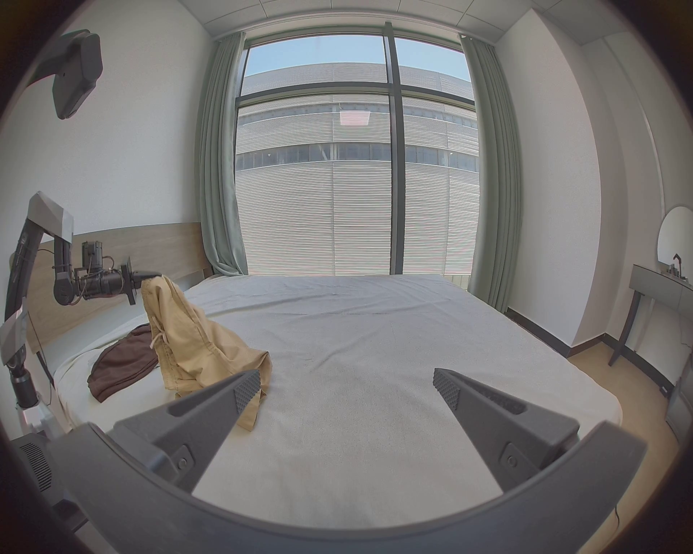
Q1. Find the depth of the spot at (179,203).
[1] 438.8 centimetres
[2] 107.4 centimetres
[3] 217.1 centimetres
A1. 2

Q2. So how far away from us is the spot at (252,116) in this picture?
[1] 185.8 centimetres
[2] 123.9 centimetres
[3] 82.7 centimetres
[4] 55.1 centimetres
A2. 2

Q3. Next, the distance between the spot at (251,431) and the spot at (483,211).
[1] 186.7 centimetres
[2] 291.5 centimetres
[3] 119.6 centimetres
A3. 1

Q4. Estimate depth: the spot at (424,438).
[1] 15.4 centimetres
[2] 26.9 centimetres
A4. 2

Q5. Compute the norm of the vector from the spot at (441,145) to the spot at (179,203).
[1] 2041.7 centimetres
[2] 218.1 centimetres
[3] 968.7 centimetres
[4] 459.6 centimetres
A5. 2

